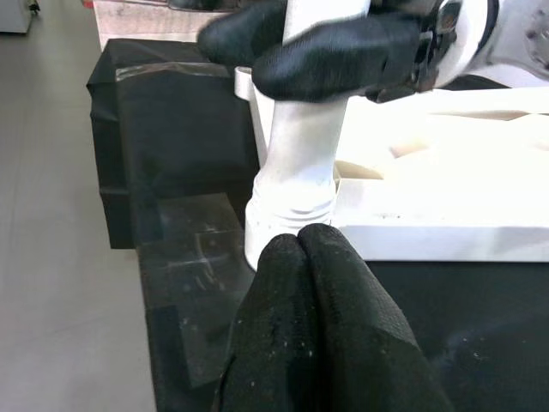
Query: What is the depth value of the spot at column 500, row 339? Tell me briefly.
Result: It's about 25.0 cm away.
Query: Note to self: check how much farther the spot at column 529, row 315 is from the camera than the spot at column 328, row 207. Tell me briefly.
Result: About 4.8 cm further away.
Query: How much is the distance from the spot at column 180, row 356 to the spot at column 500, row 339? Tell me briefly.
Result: 22.1 cm
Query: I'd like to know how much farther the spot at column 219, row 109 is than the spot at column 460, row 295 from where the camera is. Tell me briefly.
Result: Roughly 14.3 cm.
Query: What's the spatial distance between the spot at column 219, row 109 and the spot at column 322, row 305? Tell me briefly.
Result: Approximately 38.3 cm.
